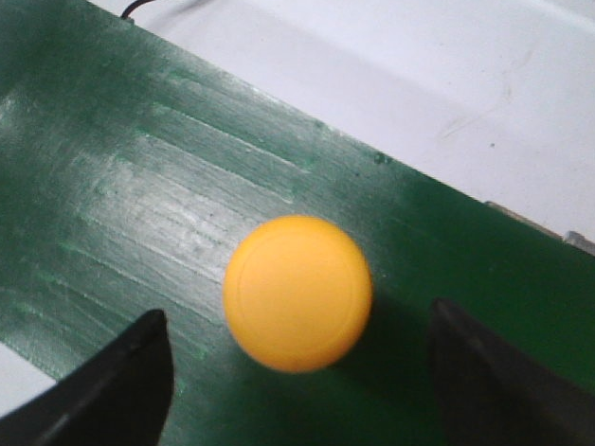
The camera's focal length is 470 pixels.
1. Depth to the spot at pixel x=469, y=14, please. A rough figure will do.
29 centimetres
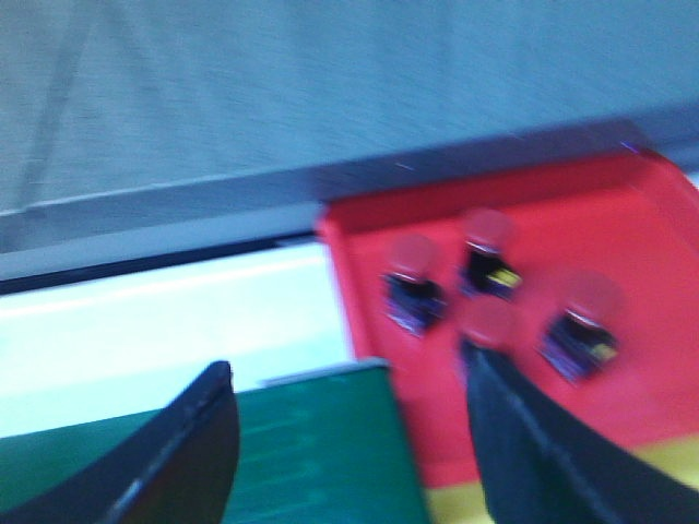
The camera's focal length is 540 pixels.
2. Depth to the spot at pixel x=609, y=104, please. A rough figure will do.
46 centimetres
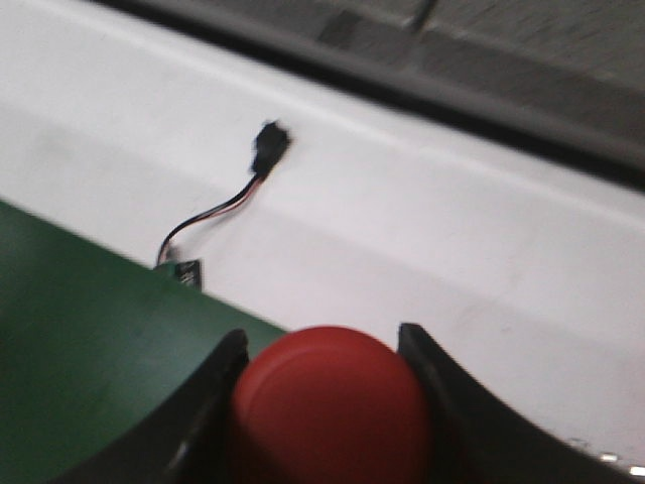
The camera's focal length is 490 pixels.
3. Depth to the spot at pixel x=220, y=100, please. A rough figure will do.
38 centimetres
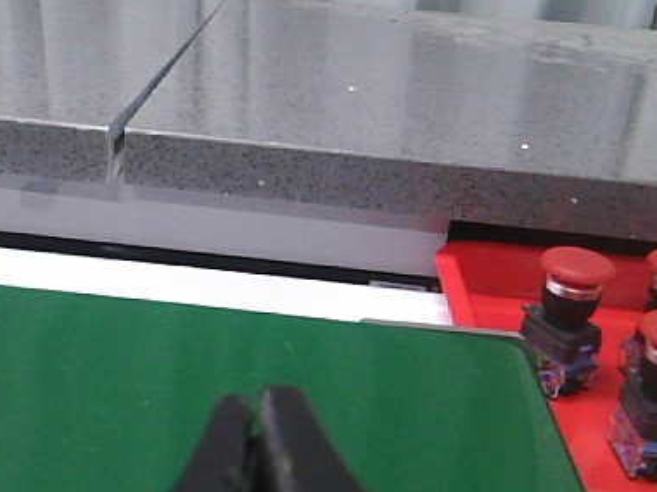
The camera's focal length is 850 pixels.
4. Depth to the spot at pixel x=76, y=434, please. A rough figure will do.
30 centimetres
